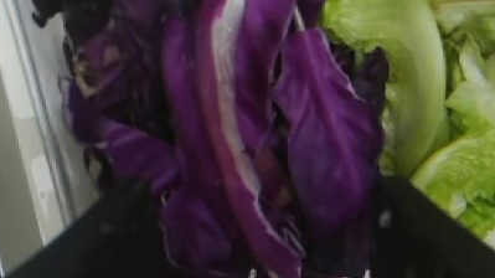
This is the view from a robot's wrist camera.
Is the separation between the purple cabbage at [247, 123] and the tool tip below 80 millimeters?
Yes.
